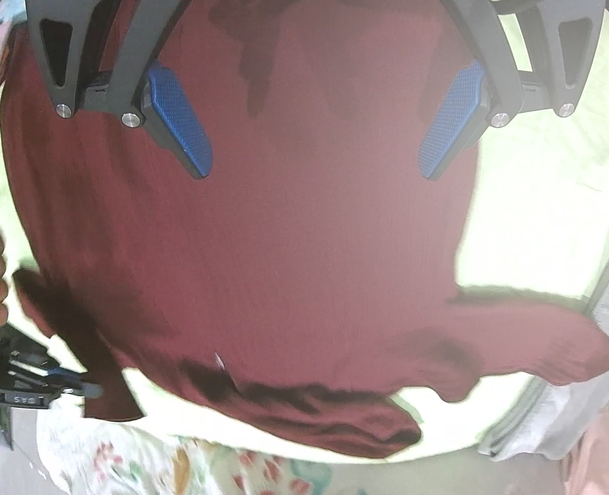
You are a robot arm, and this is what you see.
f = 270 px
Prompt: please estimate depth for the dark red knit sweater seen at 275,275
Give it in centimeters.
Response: 21.7cm

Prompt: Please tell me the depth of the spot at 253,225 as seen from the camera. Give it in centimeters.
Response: 19.4cm

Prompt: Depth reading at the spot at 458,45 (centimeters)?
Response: 11.0cm

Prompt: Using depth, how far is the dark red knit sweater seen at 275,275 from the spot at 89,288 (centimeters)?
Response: 23.6cm

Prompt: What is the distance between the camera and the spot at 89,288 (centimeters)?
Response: 24.6cm

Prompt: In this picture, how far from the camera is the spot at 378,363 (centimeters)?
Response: 26.8cm

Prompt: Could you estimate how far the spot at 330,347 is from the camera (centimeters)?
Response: 26.1cm

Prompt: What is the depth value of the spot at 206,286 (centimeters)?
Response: 23.6cm

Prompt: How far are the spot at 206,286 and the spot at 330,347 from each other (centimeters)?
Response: 13.4cm

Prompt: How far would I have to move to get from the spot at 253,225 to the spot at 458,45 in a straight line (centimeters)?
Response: 18.7cm

